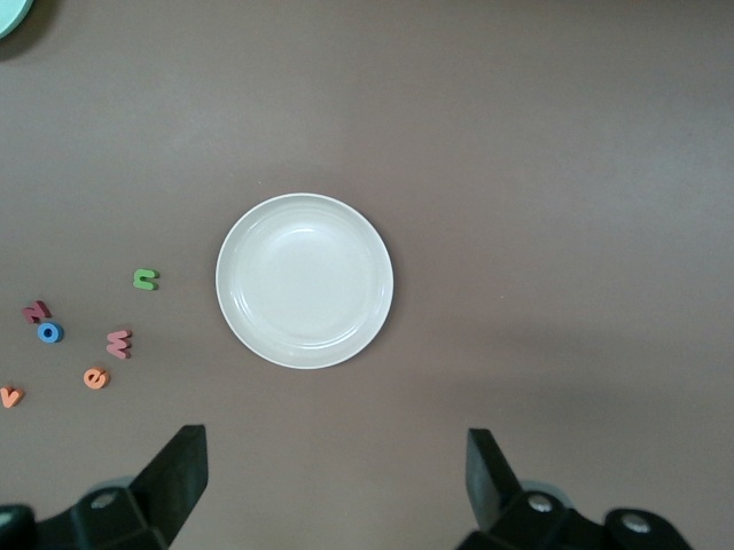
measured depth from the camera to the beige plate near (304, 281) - 513 mm
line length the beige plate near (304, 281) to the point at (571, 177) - 323 mm
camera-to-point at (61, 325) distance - 537 mm
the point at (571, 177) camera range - 492 mm
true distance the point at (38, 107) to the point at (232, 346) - 350 mm
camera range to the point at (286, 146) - 496 mm
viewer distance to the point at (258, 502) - 565 mm
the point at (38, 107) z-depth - 500 mm
